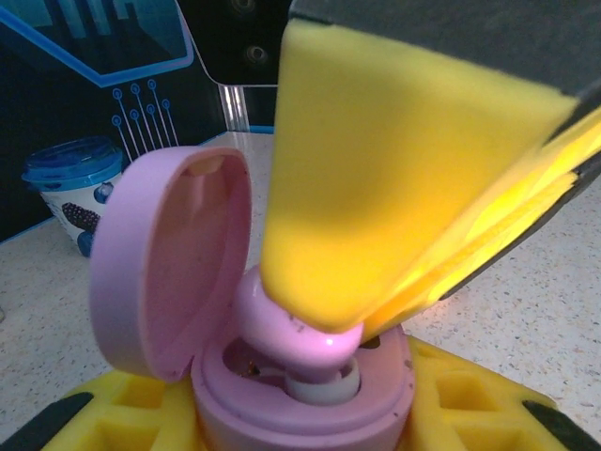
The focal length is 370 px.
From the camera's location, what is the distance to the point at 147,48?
0.631 meters

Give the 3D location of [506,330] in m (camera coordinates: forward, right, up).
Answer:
(0.258, 0.147, -0.075)

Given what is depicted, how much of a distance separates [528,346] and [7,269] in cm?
50.3

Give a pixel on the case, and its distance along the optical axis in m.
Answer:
[300,399], 0.054 m

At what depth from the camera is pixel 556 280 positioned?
0.968 feet

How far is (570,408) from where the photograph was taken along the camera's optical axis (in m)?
0.206

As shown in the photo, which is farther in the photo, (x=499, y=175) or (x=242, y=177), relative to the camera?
(x=242, y=177)

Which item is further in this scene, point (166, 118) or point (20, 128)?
point (166, 118)

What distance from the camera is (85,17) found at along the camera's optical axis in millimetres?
534

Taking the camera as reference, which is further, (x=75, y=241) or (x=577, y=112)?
(x=75, y=241)

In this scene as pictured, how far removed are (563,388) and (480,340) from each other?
52mm

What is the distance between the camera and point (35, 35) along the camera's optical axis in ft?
1.583

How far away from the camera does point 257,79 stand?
13.0 centimetres

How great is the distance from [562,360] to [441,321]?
76 mm

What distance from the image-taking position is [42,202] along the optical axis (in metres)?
0.522

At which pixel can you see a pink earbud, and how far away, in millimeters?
(286, 329), 51 millimeters

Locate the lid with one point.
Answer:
(164, 268)

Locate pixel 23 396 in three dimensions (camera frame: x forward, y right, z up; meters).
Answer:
(0.251, -0.192, -0.119)

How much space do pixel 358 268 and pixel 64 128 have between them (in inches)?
24.39

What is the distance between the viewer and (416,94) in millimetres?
39
